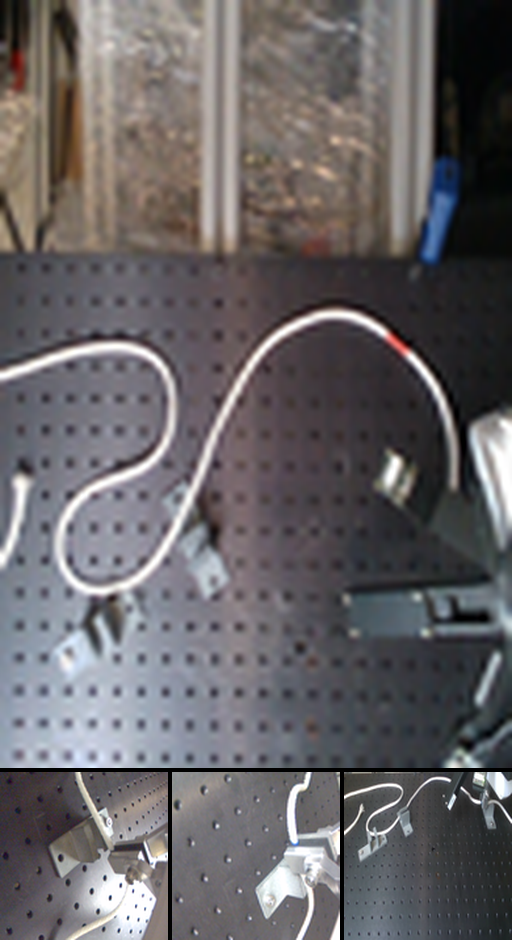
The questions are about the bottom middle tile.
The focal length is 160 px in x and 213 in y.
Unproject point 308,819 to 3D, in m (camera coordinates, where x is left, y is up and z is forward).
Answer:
(-0.070, 0.037, 0.209)

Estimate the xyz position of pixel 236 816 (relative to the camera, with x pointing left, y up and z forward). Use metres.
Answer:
(0.017, 0.027, 0.144)

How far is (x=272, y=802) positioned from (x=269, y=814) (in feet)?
0.038

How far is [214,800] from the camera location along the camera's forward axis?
0.427 feet

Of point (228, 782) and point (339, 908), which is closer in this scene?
point (228, 782)

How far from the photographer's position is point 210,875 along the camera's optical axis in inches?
5.08

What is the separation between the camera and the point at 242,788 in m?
0.147

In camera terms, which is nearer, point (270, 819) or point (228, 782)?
point (228, 782)

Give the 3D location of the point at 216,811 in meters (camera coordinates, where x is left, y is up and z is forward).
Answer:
(0.033, 0.028, 0.131)

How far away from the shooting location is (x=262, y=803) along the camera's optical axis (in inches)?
6.37

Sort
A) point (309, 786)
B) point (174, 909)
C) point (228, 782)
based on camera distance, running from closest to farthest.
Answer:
1. point (174, 909)
2. point (228, 782)
3. point (309, 786)

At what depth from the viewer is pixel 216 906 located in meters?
0.133

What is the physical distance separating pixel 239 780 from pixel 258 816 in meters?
0.032

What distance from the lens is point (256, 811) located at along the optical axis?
15.7 centimetres

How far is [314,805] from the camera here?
0.219 metres

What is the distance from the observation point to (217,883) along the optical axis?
0.133 meters

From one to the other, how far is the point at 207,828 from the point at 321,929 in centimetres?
21.2

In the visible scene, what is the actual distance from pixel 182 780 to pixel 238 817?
55 millimetres

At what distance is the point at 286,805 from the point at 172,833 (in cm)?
12.5

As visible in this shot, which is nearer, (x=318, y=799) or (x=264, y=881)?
(x=264, y=881)

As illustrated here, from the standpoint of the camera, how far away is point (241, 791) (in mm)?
146

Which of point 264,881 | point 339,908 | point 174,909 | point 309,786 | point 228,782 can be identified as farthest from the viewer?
point 339,908

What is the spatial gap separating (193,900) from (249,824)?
72 mm
